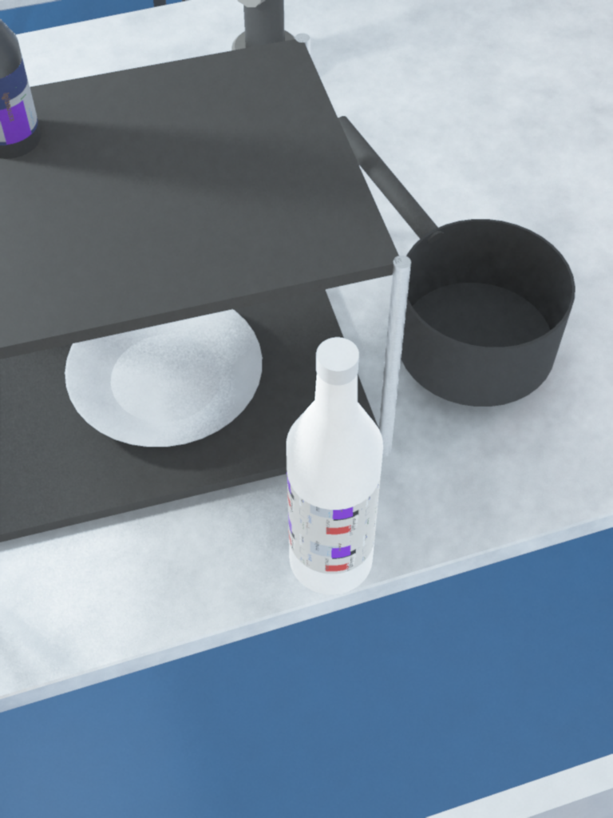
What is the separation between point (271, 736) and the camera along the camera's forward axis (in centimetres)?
172.1

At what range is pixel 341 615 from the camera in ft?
6.019

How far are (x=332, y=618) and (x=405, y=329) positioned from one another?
2.608ft

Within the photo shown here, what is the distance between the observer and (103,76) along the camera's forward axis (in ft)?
3.436

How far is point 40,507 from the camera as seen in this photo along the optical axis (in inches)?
42.68

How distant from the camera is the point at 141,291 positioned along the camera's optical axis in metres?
0.900

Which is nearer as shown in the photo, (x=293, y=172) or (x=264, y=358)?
(x=293, y=172)

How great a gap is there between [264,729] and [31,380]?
2.564ft

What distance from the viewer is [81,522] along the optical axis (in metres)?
1.088

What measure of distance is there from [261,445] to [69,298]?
0.962 feet

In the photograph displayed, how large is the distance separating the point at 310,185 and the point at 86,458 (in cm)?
34.9

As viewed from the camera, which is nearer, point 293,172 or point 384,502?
point 293,172

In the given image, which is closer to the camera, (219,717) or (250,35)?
(250,35)

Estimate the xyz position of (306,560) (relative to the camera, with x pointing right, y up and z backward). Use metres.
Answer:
(0.000, -0.131, -1.008)

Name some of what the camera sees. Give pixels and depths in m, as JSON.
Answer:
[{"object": "pot", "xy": [476, 299], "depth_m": 1.243}, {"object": "bottle", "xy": [334, 478], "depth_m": 0.892}]

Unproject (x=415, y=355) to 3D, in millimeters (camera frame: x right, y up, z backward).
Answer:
(108, 53, -1155)

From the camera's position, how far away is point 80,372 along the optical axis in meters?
1.153

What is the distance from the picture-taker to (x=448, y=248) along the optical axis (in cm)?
120.7
